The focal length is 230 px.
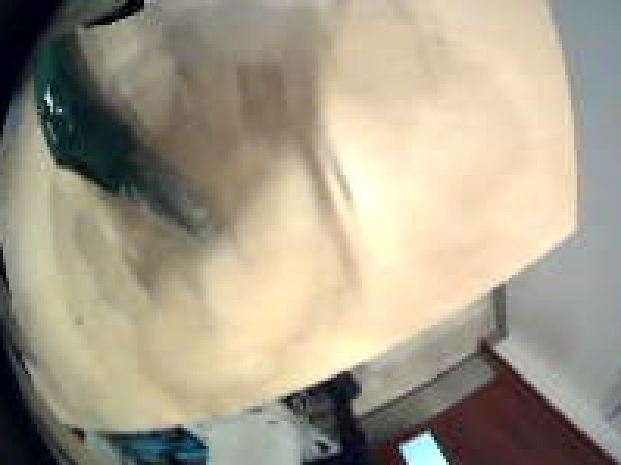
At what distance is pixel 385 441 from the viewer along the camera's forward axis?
39.73 inches

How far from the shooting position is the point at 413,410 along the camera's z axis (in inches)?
42.76

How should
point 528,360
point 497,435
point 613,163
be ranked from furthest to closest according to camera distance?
point 528,360 > point 497,435 > point 613,163

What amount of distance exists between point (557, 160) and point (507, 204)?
2.49 inches

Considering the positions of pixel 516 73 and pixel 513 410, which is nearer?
pixel 516 73

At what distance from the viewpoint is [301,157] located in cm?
10.6

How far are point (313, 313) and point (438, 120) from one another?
4.83 inches

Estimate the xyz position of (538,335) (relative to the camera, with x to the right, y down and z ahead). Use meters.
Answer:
(1.055, 0.549, 0.714)

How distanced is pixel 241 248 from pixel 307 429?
229 mm

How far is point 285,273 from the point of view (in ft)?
0.40

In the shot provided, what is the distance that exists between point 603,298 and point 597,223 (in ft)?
0.91

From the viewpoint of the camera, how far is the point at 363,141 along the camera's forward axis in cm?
10.3

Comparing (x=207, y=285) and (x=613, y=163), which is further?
(x=613, y=163)

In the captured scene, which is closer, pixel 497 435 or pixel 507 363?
pixel 497 435

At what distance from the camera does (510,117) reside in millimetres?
94

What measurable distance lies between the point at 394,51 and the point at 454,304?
0.512ft

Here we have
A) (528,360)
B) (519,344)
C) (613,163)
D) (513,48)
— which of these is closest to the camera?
(513,48)

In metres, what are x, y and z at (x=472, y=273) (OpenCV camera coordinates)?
(0.103, 0.028, 0.125)

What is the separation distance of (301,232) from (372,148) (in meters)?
0.05

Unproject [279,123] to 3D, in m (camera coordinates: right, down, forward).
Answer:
(-0.016, -0.046, 0.101)

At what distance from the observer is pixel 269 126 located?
0.10 meters

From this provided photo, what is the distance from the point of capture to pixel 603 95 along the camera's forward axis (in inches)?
7.22

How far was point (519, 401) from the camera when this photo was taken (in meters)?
0.72
